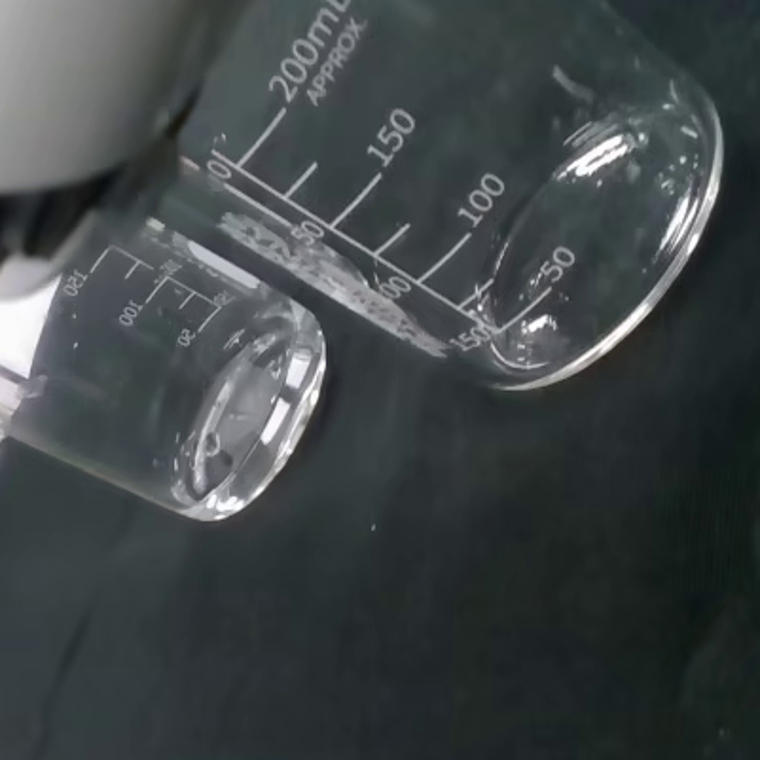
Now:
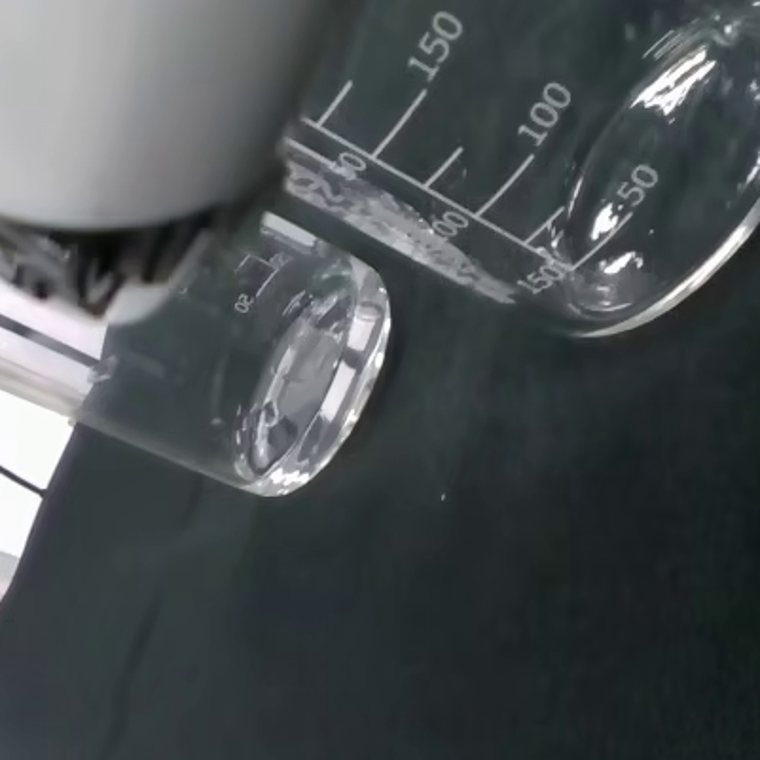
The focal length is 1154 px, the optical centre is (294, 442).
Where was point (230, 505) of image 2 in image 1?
[163, 526]
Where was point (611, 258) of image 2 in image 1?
[530, 320]
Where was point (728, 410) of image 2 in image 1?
[627, 462]
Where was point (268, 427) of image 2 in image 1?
[207, 456]
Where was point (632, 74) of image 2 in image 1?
[554, 159]
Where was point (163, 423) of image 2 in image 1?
[107, 447]
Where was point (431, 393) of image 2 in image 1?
[363, 431]
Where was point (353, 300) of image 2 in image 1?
[292, 341]
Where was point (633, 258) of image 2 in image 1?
[549, 321]
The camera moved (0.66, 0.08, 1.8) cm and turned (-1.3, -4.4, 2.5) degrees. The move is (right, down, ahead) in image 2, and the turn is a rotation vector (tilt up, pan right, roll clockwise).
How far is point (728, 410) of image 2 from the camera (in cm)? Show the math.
Match in image 1: (627, 462)
Lens distortion: small
Corrected for the turn = (627, 462) rotated by (1.3, 4.4, -2.5) degrees = (725, 419)
Parallax in y = 419 - 410 = 9 px, too small to triangulate
Depth: about 15.0 cm
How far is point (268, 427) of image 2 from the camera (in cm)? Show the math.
Match in image 1: (207, 456)
Lens distortion: small
Corrected for the turn = (207, 456) rotated by (1.3, 4.4, -2.5) degrees = (296, 432)
Parallax in x = 296 - 268 = 28 px
Pixels from centre = 296 - 294 = 2 px
Depth = (focal length * move right - pixels from centre * move ahead) / parallax = (1154 * 0.66 - 2 * 1.8) / 28 = (761.64 - 3.6) / 28 = 758.04 / 28 = 27.1 cm
